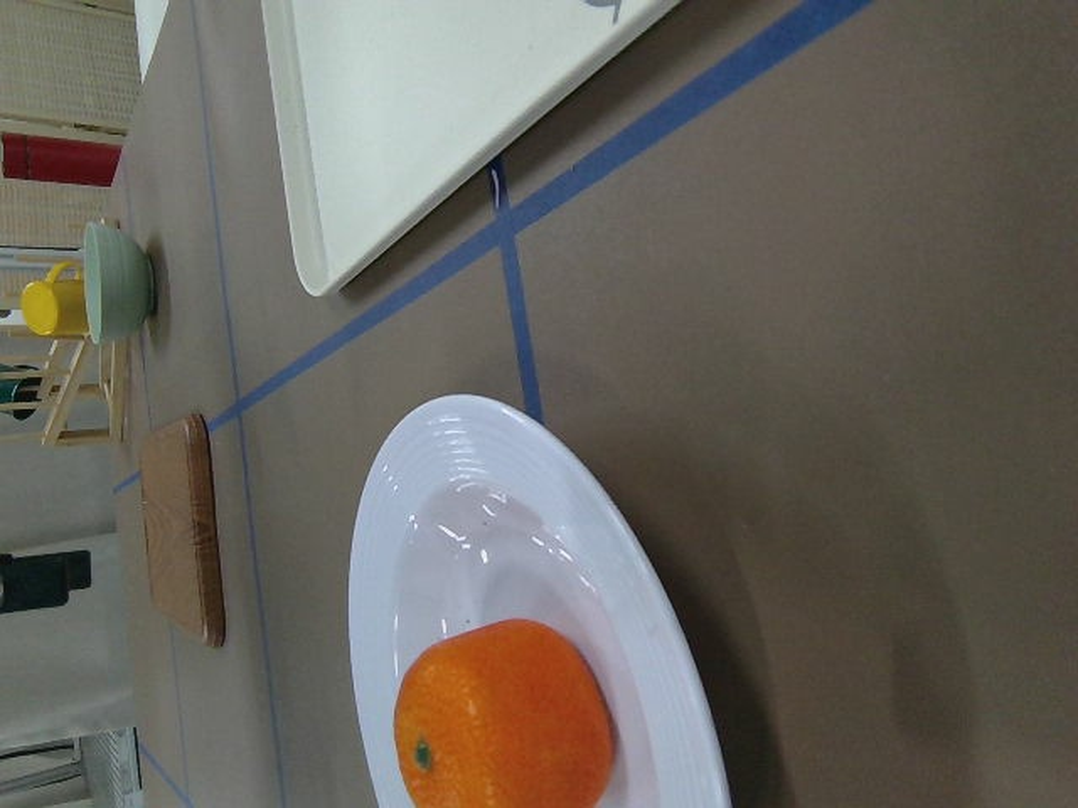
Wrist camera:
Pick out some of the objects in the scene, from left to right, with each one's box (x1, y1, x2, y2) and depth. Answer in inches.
- dark green cup: [0, 364, 40, 421], 42.2 in
- yellow mug: [20, 261, 89, 337], 36.6 in
- light green bowl: [84, 222, 155, 343], 32.1 in
- brown wooden cutting board: [140, 414, 226, 646], 29.6 in
- white tray: [263, 0, 679, 296], 14.1 in
- white plate: [349, 396, 729, 808], 11.5 in
- orange fruit: [394, 619, 613, 808], 8.9 in

